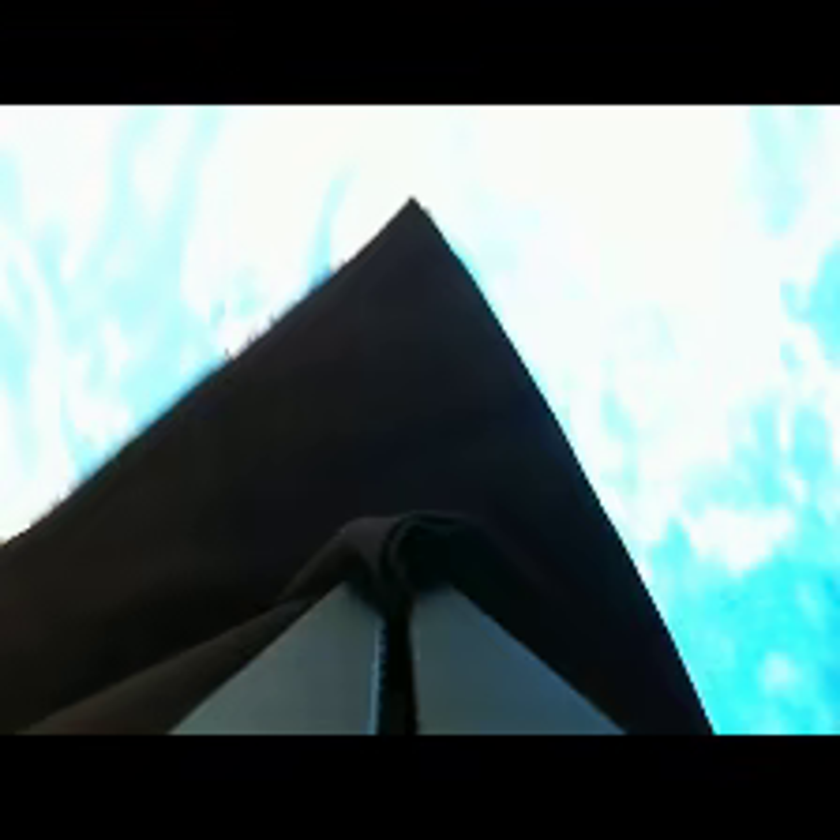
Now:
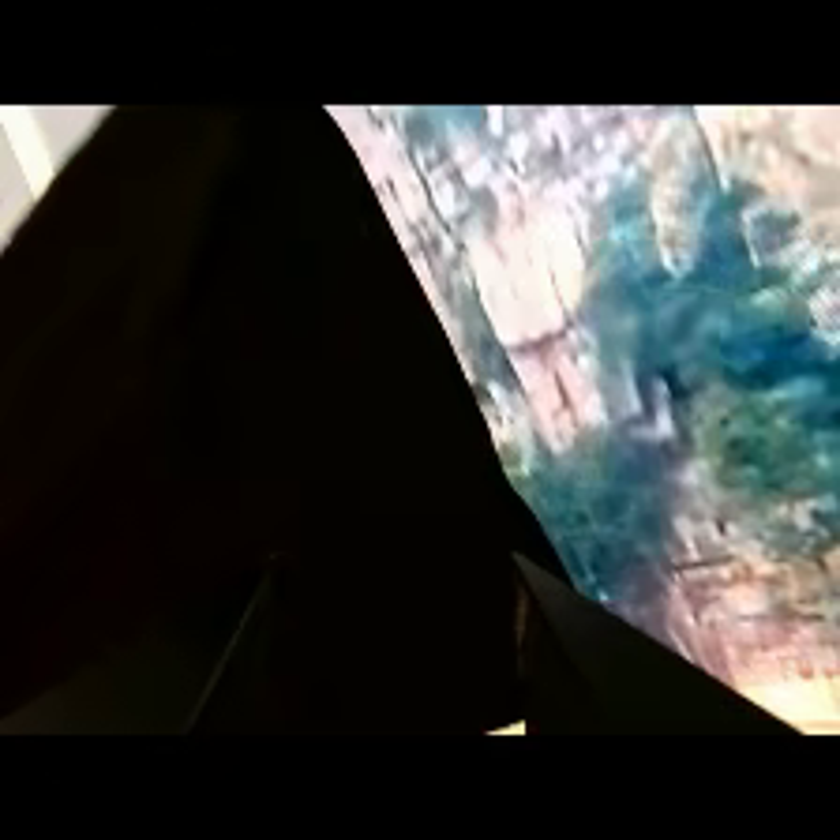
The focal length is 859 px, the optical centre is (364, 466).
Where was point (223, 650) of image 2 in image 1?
on the gripper
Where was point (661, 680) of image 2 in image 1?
on the gripper
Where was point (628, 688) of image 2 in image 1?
on the gripper
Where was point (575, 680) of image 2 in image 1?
on the gripper
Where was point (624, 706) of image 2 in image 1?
on the gripper
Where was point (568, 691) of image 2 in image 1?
on the gripper
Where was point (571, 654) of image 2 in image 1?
on the gripper
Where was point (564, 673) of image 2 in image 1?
on the gripper
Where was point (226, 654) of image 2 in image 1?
on the gripper
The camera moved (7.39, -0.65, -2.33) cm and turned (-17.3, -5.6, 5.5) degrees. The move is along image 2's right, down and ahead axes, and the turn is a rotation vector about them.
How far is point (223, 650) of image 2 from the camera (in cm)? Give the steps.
Match in image 1: it moves with the camera, so can't triangulate
Depth ≈ 12.7 cm
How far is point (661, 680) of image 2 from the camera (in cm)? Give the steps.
Match in image 1: it moves with the camera, so can't triangulate
Depth ≈ 11.3 cm
